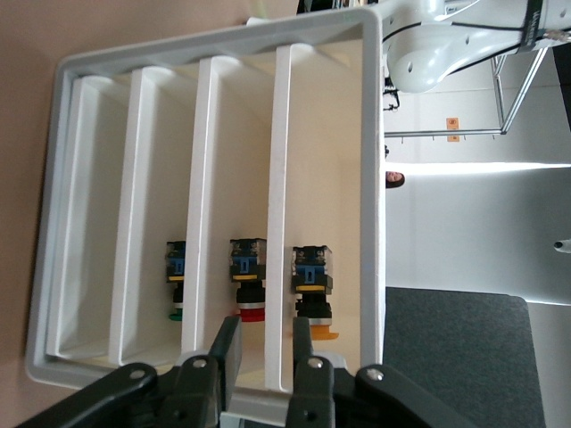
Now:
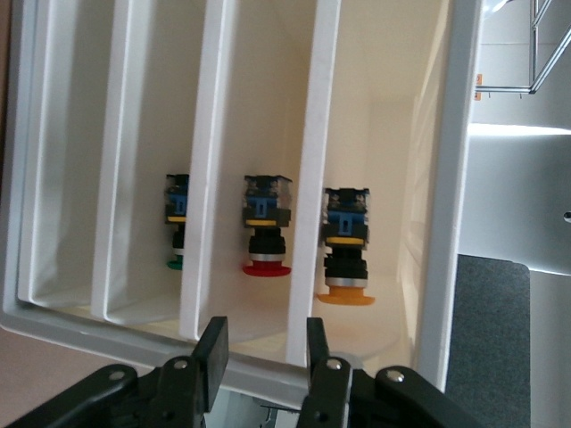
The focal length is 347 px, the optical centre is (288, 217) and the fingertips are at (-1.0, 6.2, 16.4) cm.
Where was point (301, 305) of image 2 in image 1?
[273, 342]
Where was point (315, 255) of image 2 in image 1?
[282, 301]
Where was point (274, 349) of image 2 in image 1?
[257, 382]
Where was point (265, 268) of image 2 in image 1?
[250, 315]
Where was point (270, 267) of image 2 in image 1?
[255, 313]
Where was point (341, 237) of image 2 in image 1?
[306, 285]
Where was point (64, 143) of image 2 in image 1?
[86, 223]
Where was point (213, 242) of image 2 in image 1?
[206, 295]
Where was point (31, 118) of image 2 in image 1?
[61, 204]
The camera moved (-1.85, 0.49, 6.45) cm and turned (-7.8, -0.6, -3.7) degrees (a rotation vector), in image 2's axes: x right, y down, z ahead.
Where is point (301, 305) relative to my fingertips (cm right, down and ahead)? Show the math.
In image 1: (273, 342)
Lens distortion: small
Corrected for the turn = (273, 342) rotated by (7.8, 0.6, 3.7) degrees = (271, 290)
Disparity in x = 271 - 301 = -30 px
Pixels from centre = 271 - 288 = -17 px
Depth = (focal length * move right - pixels from centre * move ahead) / disparity = (347 * (-1.85) - (-17) * 6.45) / (-30) = (-641.95 - (-109.65)) / (-30) = -532.3 / (-30) = 17.7 cm
Right of the camera = (x - centre x) * depth / focal length = (301 - 288) * 17.7 / 347 = 0.7 cm
Down from the camera = (y - centre y) * depth / focal length = (305 - 217) * 17.7 / 347 = 4.5 cm
Offset = (right, down, depth) - fingertips = (0.7, 4.5, 17.7) - (-1.0, 6.2, 16.4) = (1.7, -1.7, 1.3) cm
Between the fingers? maybe
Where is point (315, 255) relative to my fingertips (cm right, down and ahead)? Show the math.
In image 1: (282, 301)
Lens distortion: small
Corrected for the turn = (282, 301) rotated by (7.8, 0.6, 3.7) degrees = (282, 252)
Disparity in x = 282 - 315 = -33 px
Pixels from centre = 282 - 288 = -6 px
Depth = (focal length * move right - pixels from centre * move ahead) / disparity = (347 * (-1.85) - (-6) * 6.45) / (-33) = (-641.95 - (-38.7)) / (-33) = -603.25 / (-33) = 18.3 cm
Right of the camera = (x - centre x) * depth / focal length = (315 - 288) * 18.3 / 347 = 1.4 cm
Down from the camera = (y - centre y) * depth / focal length = (255 - 217) * 18.3 / 347 = 2.0 cm
Offset = (right, down, depth) - fingertips = (1.4, 2.0, 18.3) - (-1.0, 6.2, 16.4) = (2.4, -4.2, 1.9) cm
Between the fingers? no
